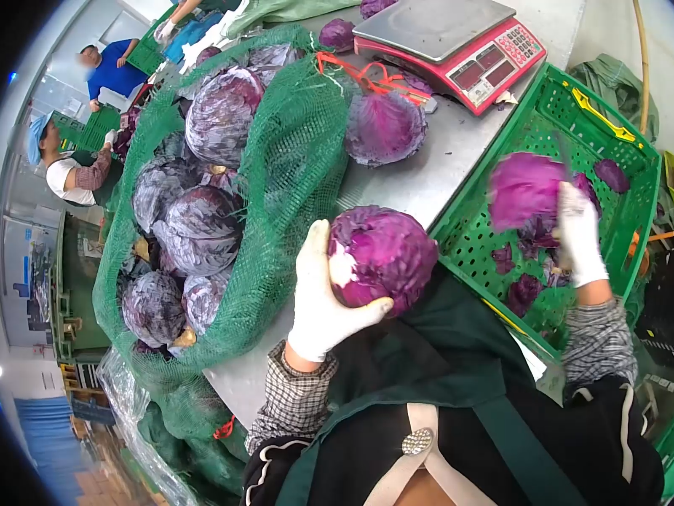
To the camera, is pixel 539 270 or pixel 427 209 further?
pixel 539 270

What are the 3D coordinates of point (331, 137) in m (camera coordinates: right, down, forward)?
(-0.010, -0.148, 0.310)

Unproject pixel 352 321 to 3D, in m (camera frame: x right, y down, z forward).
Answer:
(0.016, 0.074, 0.271)

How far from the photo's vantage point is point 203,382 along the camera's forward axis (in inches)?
23.10

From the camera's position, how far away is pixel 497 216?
30.2cm

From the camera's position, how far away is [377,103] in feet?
1.310

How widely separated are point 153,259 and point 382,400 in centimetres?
47.3

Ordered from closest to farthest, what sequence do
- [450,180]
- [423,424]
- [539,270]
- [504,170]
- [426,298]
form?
1. [423,424]
2. [504,170]
3. [450,180]
4. [426,298]
5. [539,270]

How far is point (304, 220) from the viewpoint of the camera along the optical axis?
357mm

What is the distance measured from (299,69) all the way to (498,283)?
1.931 feet

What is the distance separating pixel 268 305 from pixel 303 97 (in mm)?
281

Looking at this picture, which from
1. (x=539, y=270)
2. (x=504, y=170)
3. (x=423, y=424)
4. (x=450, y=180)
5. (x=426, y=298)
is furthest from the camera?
(x=539, y=270)

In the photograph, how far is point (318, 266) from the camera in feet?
0.946

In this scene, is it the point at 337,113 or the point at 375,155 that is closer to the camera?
the point at 337,113

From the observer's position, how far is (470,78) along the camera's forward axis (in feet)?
1.055

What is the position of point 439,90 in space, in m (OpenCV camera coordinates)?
(0.180, -0.302, 0.378)

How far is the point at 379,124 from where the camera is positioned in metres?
0.414

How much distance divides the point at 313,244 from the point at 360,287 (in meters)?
0.073

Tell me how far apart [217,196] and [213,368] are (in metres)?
0.411

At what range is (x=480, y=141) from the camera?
1.173 ft

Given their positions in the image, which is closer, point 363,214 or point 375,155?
point 363,214

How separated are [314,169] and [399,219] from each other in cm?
12.6

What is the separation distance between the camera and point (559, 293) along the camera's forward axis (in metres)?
0.454
